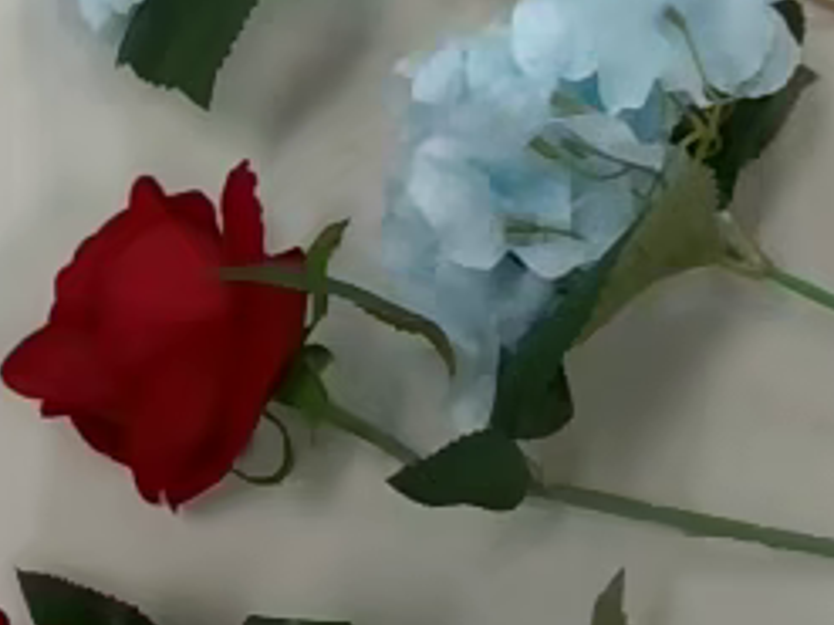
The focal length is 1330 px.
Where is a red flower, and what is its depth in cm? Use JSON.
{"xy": [146, 339], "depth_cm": 33.5}
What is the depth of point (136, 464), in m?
0.350
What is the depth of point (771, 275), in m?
0.411
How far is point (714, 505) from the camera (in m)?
0.409
